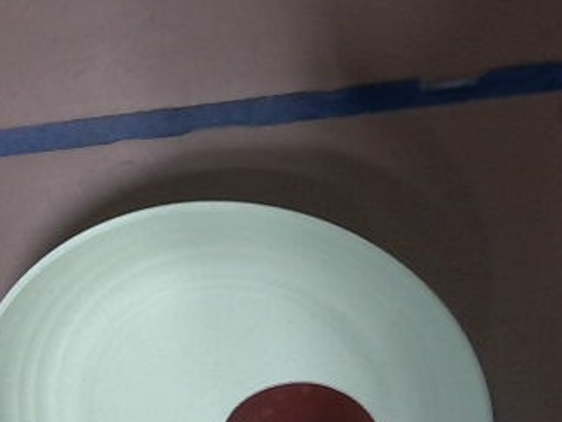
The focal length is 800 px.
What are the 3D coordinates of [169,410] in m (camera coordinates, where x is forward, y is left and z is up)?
(0.325, 0.046, -0.082)

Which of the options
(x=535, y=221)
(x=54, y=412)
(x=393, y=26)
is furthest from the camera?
(x=54, y=412)

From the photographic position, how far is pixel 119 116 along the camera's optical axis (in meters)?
0.292

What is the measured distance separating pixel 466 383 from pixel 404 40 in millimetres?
128

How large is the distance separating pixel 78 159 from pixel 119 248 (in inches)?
1.47

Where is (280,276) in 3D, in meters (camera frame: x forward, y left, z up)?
(0.304, 0.000, -0.025)

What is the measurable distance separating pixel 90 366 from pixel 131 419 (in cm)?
2.9

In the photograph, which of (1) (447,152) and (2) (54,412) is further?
(2) (54,412)

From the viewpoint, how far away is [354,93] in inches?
11.30

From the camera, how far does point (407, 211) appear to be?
30.0cm

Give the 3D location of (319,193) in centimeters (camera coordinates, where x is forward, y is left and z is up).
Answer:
(29.9, -1.4, 0.6)

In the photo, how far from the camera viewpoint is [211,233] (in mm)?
295

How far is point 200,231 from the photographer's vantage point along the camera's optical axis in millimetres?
294

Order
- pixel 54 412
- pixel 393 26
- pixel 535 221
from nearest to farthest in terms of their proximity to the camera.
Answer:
pixel 393 26 → pixel 535 221 → pixel 54 412

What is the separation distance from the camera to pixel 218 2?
10.95 inches

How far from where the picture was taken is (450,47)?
28.0 centimetres

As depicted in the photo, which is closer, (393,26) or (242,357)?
(393,26)

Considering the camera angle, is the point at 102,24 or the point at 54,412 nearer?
the point at 102,24

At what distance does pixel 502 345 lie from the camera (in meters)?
0.316

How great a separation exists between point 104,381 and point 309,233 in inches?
4.20

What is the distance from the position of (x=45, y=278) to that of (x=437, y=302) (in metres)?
0.144

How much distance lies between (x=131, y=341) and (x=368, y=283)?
0.318 ft

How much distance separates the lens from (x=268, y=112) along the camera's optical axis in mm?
290
